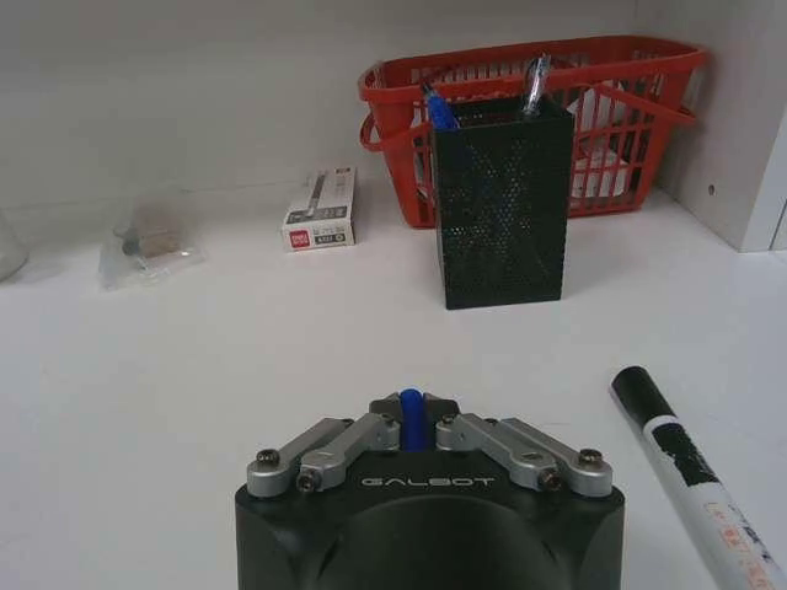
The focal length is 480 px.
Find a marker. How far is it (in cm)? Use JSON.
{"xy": [739, 559], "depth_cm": 14.8}
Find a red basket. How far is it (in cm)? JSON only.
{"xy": [621, 85], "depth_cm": 32.0}
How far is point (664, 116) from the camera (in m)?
0.32
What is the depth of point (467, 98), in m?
0.31
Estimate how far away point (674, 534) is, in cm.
16.5
